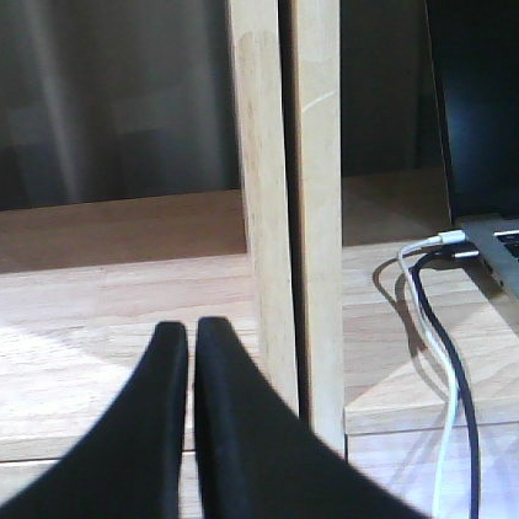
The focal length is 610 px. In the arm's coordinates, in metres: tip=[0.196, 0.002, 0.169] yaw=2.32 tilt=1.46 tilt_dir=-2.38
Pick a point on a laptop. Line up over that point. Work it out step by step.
Laptop: at (513, 4)
Going straight down, the gripper lands at: (192, 361)
Gap right in the image ~ 0.242 m
Gap up in the image ~ 0.377 m
Image right, in the arm's axes = (cos(yaw), sin(yaw)) = (cos(2.32), sin(2.32)) = (-0.681, 0.732)
Image up, in the arm's axes = (-sin(yaw), cos(yaw)) = (-0.732, -0.681)
Move = gap right * image right + gap up * image up = 0.242 * (-0.681, 0.732) + 0.377 * (-0.732, -0.681) = (-0.441, -0.080) m
New position = tip + move = (0.196, 0.002) + (-0.441, -0.080) = (-0.245, -0.078) m
Length of the move = sqrt((-0.441)**2 + (-0.080)**2) = 0.448 m
Lined up to begin with (within 0.02 m)? 0.448 >= 0.02, so no
